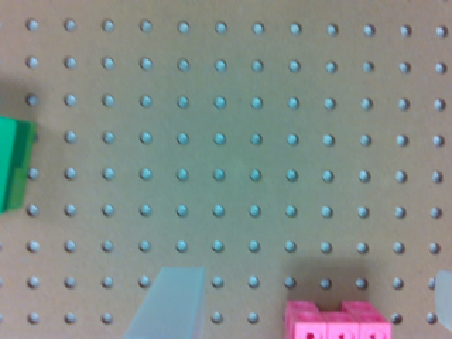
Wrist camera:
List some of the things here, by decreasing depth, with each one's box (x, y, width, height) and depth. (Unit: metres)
pink plastic block: [342, 301, 37, 13], 0.294 m
pink plastic block: [285, 301, 34, 38], 0.288 m

